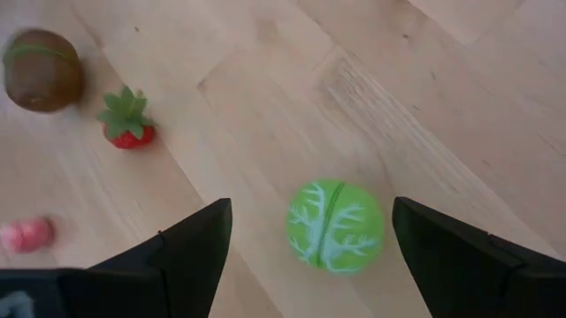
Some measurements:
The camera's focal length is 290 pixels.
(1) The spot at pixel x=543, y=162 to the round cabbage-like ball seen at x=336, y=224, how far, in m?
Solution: ~0.116 m
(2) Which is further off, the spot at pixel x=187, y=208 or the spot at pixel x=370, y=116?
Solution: the spot at pixel x=187, y=208
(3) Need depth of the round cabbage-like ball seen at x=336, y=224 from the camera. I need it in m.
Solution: ~0.136 m
